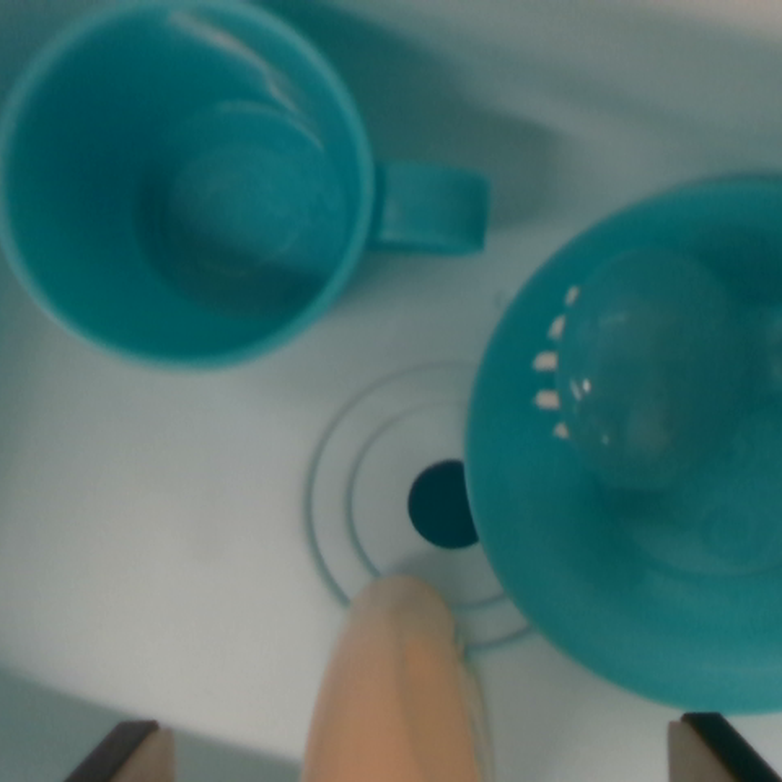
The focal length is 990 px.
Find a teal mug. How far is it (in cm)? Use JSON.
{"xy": [183, 180], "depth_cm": 19.2}
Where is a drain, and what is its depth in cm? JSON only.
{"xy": [443, 502], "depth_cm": 20.2}
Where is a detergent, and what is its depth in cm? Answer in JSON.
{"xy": [395, 685], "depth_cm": 15.5}
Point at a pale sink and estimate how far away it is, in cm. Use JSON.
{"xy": [142, 554], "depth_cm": 20.2}
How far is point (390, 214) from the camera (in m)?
0.156
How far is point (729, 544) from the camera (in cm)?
19.0
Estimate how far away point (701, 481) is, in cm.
19.0
